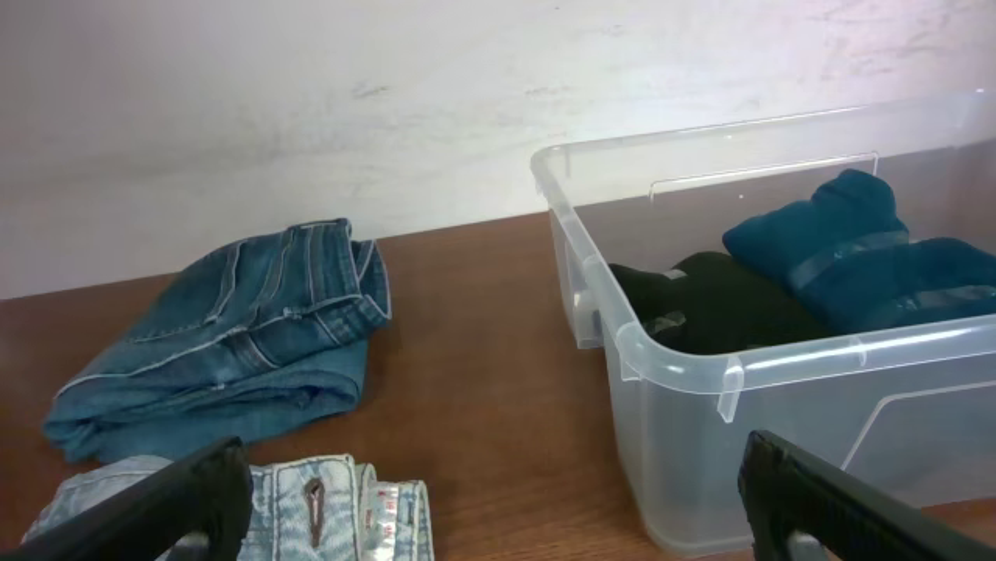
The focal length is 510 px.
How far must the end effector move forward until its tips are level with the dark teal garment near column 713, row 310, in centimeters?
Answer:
It's 20.0 centimeters.
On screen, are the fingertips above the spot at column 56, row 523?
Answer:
Yes.
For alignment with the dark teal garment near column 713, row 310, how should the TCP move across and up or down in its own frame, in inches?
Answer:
The gripper should go 5.2 inches to the right and 3.2 inches down.
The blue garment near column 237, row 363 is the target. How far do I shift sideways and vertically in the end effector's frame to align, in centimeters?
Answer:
To center the blue garment near column 237, row 363 on the tool axis, the gripper moves 17.8 centimeters to the left and 12.8 centimeters down.
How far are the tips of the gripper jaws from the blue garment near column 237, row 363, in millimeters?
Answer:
About 304 millimeters straight-line.
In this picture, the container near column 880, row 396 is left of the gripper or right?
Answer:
Right, as far as I can tell.
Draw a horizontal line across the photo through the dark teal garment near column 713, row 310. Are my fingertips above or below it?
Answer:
In the photo, the fingertips are below the dark teal garment near column 713, row 310.
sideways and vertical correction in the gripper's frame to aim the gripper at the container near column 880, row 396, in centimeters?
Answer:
In the gripper's own frame, pointing the fingers straight at the container near column 880, row 396 calls for a shift of 14.4 centimeters to the right and 4.9 centimeters down.
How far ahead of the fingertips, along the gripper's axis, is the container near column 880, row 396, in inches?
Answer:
Still 3.1 inches.
